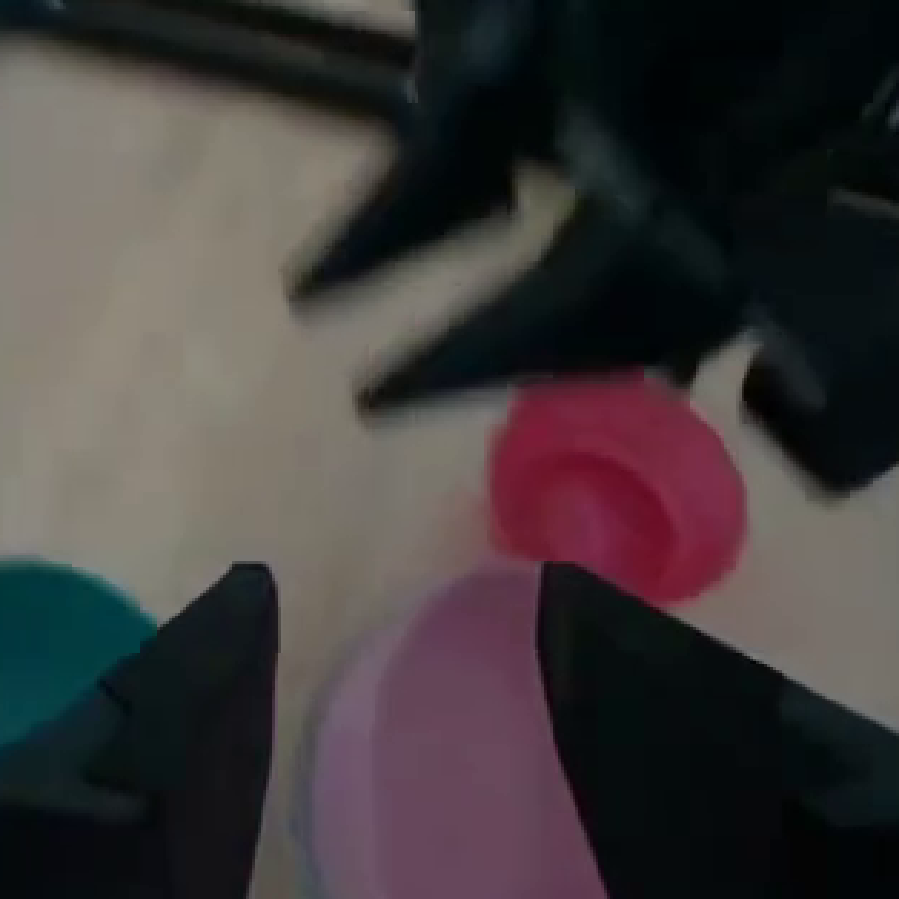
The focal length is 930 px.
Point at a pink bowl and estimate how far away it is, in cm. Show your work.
Location: (614, 468)
Opposite edges: (497, 438), (746, 524)
Apparent size = √((746 - 497)² + (524 - 438)²) = 263 px
Real size ≈ 12.8 cm
Depth = focal length × real size / apparent size = 930 × 12.8 / 263 = 45.3 cm
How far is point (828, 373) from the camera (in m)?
0.167
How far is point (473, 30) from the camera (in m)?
0.234
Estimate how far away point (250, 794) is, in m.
0.088
